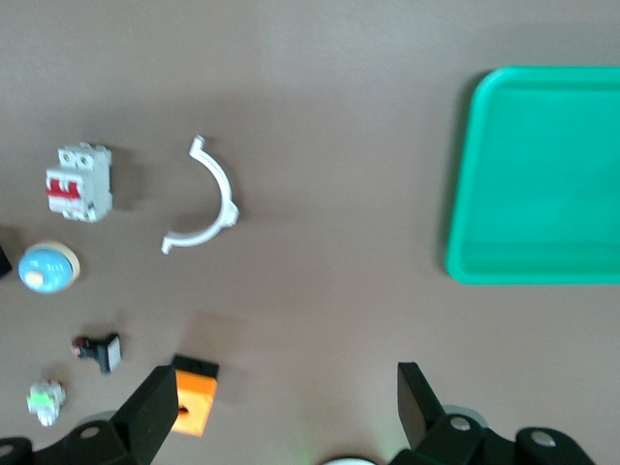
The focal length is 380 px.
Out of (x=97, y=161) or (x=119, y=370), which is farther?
(x=119, y=370)

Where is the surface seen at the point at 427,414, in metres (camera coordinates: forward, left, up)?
(0.113, -0.035, -0.055)

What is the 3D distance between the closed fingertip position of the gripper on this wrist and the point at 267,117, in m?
0.330

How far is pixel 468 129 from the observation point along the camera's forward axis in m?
0.420

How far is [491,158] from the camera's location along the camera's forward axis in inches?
17.86

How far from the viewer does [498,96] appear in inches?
16.72

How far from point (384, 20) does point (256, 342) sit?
448 millimetres

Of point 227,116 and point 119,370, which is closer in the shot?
point 227,116

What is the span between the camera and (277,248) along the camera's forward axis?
0.495m

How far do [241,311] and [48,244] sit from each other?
264 millimetres

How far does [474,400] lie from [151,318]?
528 mm

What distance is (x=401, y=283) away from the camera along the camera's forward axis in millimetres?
521

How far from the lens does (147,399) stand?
122 millimetres

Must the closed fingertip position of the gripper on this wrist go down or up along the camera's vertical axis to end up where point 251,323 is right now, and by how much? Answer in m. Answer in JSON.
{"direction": "down", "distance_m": 0.069}

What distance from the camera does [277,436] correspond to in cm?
63.8

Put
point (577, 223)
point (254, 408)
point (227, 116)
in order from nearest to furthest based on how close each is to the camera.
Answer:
1. point (227, 116)
2. point (577, 223)
3. point (254, 408)

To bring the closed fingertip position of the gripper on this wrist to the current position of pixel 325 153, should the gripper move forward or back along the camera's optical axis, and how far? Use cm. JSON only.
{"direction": "forward", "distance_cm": 28.3}

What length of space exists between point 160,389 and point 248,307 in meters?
0.404

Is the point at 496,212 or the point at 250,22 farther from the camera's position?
the point at 496,212

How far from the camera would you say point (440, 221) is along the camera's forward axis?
19.09 inches

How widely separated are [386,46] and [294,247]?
0.854 ft

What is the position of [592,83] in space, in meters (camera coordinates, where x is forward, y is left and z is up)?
(0.410, -0.309, 0.166)

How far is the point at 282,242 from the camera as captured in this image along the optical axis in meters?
0.492

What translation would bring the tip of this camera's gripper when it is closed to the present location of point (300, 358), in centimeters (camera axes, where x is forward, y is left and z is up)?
(40.7, 0.7, -13.1)

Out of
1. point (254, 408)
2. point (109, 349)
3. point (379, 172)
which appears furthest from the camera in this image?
point (254, 408)

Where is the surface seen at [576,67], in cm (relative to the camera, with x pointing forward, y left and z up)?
(39.4, -28.1, 17.7)

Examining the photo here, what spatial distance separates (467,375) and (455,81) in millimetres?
441
